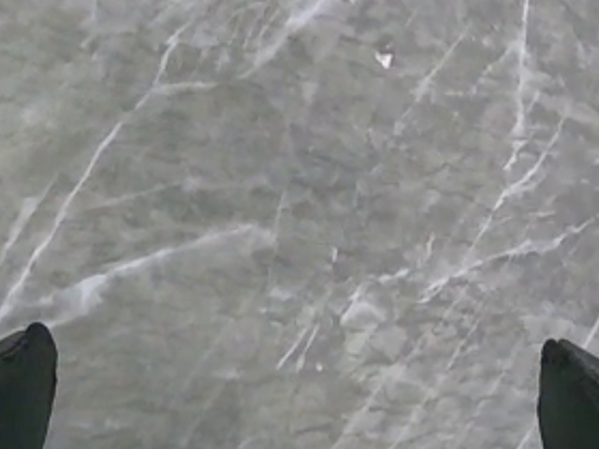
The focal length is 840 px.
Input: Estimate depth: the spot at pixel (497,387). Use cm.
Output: Roughly 46.9cm.
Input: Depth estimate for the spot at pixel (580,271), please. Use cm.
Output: I'd estimate 49.3cm.
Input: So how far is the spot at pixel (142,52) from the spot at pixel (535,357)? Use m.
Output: That's roughly 0.277m.
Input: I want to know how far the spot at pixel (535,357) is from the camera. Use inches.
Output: Approximately 18.9in.
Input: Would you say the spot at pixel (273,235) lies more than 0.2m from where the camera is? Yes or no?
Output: yes
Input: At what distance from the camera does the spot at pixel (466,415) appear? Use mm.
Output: 461mm.
